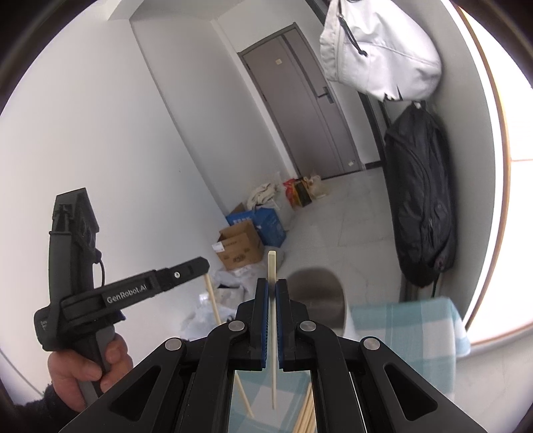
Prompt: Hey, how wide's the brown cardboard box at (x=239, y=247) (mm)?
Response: 293

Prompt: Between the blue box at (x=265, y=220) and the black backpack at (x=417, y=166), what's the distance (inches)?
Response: 47.2

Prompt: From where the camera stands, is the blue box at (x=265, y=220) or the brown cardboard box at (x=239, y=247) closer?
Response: brown cardboard box

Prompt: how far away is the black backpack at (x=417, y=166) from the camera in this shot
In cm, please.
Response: 31.6

